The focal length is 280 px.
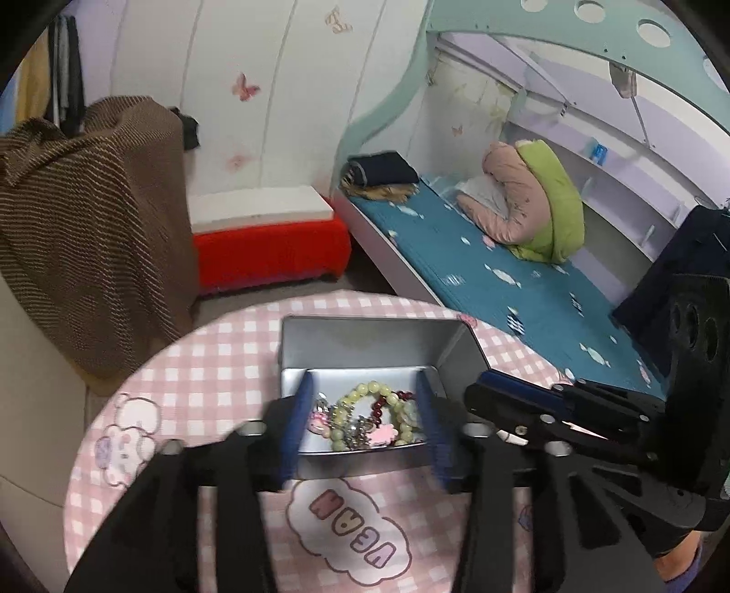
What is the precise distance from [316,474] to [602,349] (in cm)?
122.1

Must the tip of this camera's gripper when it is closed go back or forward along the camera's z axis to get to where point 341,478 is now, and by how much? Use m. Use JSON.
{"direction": "forward", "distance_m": 0.044}

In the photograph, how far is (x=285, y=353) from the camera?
20.9 centimetres

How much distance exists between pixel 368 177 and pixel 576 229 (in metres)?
1.07

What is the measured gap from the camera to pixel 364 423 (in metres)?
0.20

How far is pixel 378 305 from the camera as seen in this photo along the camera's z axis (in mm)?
311

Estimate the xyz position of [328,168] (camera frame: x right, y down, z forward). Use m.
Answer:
(-0.197, -0.711, 1.334)

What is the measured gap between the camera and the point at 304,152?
1.22 m

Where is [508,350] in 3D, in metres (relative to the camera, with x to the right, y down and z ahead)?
(0.170, 0.053, 0.307)

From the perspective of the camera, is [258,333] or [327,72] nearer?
[258,333]

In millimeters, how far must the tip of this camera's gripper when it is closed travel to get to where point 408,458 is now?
74

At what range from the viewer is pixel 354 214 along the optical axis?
4.089ft

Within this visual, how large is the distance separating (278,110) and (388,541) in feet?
4.61

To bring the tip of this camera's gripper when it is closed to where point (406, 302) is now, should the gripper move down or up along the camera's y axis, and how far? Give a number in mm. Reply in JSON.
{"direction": "up", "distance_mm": 38}

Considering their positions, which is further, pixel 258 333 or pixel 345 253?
pixel 345 253

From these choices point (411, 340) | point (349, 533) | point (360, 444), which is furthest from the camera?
point (411, 340)

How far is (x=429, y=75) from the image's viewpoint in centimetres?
111.6

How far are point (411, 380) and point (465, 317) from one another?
4.95 inches

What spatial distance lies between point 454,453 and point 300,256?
1.20 meters

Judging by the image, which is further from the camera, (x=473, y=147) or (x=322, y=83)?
(x=473, y=147)

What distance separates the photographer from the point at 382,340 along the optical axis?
0.22 m

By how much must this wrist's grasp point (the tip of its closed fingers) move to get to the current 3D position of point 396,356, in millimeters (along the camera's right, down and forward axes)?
(26, 9, 109)

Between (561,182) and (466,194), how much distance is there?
0.54 meters

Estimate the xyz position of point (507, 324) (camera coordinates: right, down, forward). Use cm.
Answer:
(44.6, 5.9, 81.8)

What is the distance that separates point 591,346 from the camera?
848 mm

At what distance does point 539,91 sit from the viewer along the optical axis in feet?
4.03

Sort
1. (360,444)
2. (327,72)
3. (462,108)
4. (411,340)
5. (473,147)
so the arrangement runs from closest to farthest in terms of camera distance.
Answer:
(360,444) → (411,340) → (327,72) → (462,108) → (473,147)
